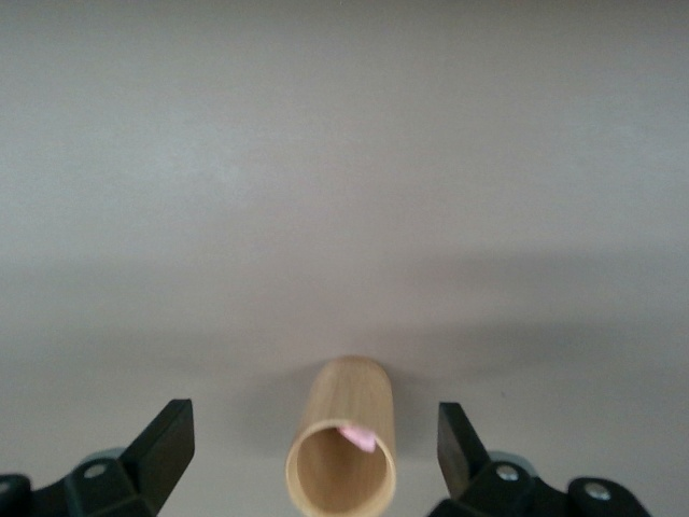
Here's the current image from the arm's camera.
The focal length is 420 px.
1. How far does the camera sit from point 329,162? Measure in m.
about 0.379 metres
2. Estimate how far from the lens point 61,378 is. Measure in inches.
about 17.1 inches
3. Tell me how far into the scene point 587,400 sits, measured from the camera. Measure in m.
about 0.396 metres
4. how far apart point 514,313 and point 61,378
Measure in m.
about 0.464 metres
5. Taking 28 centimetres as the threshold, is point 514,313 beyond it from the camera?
yes
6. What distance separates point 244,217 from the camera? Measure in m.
about 0.393 metres
